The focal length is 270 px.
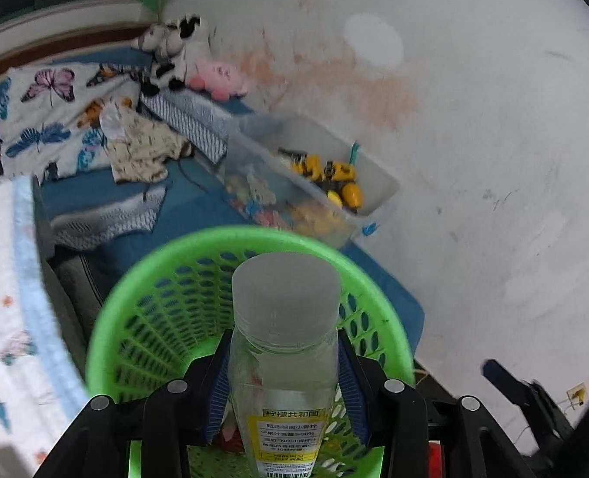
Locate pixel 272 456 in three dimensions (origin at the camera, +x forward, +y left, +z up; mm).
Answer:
(106, 10, -113)

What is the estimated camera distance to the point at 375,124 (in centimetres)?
69.0

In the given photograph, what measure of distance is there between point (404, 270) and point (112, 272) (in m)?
0.822

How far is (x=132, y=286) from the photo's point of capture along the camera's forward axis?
18.2 centimetres

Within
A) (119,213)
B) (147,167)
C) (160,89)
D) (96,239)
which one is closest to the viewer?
(96,239)

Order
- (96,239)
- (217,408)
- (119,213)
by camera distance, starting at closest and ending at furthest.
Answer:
(217,408), (96,239), (119,213)

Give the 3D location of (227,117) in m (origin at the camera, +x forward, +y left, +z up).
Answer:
(0.770, 0.206, 0.388)

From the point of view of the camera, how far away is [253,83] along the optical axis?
2.824ft

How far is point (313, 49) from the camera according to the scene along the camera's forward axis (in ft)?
2.241

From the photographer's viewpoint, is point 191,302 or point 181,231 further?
point 181,231

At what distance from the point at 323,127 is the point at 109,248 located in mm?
693

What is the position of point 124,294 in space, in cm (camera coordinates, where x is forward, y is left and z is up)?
(17.5, 13.2, -4.0)

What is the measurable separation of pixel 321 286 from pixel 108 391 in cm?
17.2

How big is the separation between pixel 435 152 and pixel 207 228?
0.640m

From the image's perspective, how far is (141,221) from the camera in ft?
1.944

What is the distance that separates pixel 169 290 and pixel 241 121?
554 mm

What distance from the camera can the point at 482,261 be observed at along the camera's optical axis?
634 mm

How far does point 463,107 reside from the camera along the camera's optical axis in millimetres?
521

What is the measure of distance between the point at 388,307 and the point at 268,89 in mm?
868

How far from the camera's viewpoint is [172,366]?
30.0cm

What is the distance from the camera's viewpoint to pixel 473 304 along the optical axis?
2.261ft

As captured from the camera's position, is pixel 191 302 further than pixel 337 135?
No

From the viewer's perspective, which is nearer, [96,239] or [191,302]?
[191,302]
